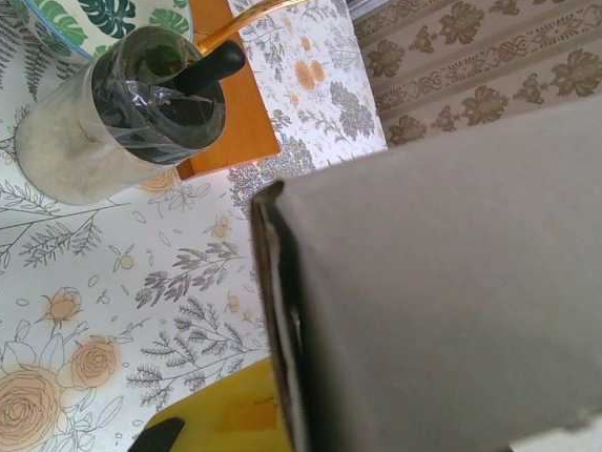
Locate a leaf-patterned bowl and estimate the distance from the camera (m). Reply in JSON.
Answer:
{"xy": [107, 5], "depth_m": 0.290}

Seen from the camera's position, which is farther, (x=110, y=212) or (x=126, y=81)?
(x=110, y=212)

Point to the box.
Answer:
[464, 314]

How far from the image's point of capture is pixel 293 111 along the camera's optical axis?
19.01 inches

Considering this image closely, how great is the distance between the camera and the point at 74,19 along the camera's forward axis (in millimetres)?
270

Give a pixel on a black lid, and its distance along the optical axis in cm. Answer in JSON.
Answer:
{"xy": [127, 115], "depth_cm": 17.9}

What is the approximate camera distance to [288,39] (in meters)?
0.507

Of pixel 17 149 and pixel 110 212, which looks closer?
pixel 17 149

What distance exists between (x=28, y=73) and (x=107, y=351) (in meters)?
0.177

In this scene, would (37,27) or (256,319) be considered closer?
(37,27)

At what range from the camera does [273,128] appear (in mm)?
444

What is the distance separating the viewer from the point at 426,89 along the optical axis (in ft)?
2.305

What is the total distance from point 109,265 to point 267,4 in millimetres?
223

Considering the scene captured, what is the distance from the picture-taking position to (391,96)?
0.738m

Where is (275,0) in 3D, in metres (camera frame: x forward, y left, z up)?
(0.310, 0.019, 0.173)

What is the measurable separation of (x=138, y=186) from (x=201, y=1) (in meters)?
0.188

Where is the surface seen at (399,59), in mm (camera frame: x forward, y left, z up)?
(718, -176, 296)

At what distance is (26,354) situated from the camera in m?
0.220

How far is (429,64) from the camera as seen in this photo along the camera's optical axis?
692 mm

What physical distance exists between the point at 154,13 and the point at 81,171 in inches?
5.95
